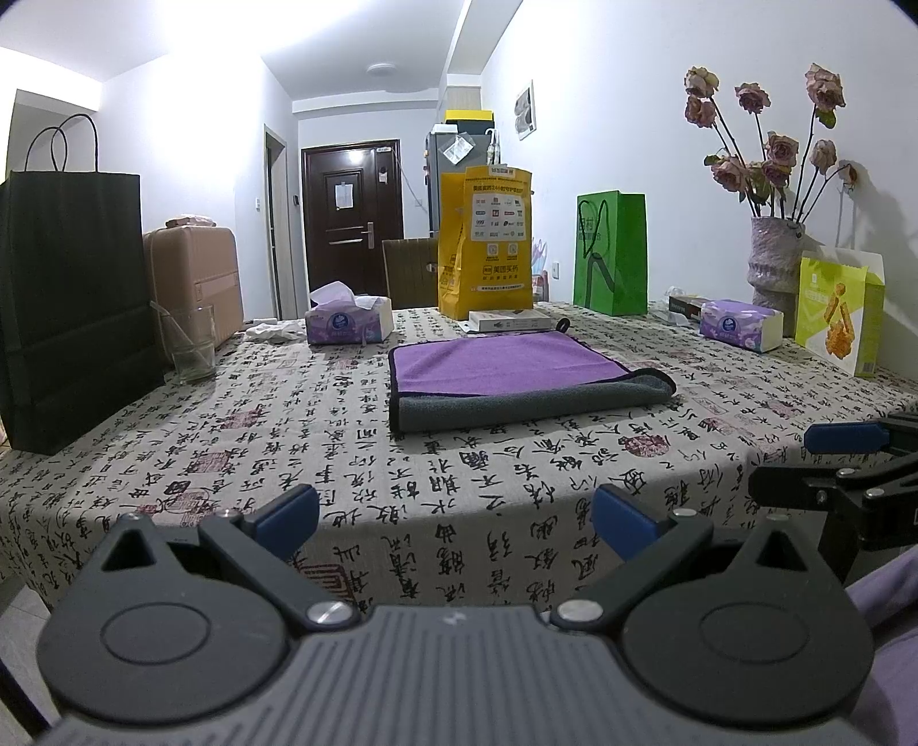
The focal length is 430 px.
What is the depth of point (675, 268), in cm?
121.1
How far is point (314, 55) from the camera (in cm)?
283.7
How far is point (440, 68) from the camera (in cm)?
344.1
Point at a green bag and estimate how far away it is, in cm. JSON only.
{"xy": [610, 268], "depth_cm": 84.9}
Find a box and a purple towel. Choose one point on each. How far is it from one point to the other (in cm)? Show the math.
Box: pixel (744, 325), depth ≈ 58.8 cm
Purple towel: pixel (505, 364), depth ≈ 54.8 cm
Gap across the image ≈ 41.8 cm
Depth gap = 58.8 − 54.8 = 4.0 cm
Distance = √(gap across the image² + depth gap²) = √(41.8² + 4.0²) = 42.0 cm
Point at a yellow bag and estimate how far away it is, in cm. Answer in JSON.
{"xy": [486, 216], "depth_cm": 77.1}
